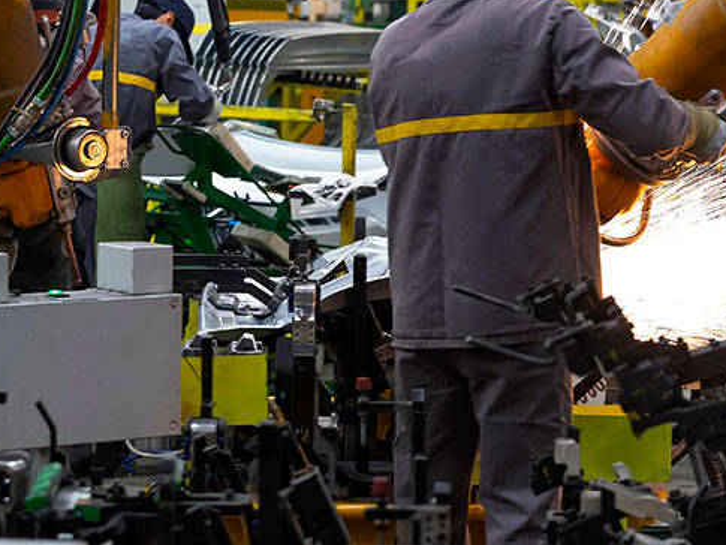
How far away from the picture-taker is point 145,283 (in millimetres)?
3873

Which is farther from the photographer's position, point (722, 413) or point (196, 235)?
point (196, 235)

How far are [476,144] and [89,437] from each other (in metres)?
1.08

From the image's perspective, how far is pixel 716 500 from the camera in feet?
10.4

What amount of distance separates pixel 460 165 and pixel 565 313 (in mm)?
982

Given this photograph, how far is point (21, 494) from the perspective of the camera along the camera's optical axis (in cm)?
295

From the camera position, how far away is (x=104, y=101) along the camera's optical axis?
15.7 ft

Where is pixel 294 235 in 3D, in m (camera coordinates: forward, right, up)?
(7.27, -0.26, 0.14)

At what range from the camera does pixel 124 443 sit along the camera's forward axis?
4.44 meters

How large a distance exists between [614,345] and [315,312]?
167 cm

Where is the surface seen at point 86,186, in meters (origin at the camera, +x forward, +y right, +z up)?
(6.57, -0.94, 0.30)

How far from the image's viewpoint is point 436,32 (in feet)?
14.0

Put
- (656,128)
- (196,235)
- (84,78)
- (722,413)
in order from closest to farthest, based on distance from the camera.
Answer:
(722,413) < (656,128) < (84,78) < (196,235)

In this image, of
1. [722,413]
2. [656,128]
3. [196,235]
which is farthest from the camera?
[196,235]

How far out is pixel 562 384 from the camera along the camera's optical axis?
417 centimetres

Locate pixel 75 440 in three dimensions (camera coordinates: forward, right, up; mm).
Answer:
(3717, -548, -321)

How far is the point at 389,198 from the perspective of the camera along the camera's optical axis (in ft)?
14.2

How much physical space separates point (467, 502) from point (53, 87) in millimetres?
1346

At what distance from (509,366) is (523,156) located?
0.46 metres

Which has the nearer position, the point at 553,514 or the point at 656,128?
the point at 553,514

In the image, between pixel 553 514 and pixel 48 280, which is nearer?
pixel 553 514

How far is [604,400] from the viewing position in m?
5.27

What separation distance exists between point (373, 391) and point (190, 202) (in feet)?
7.66
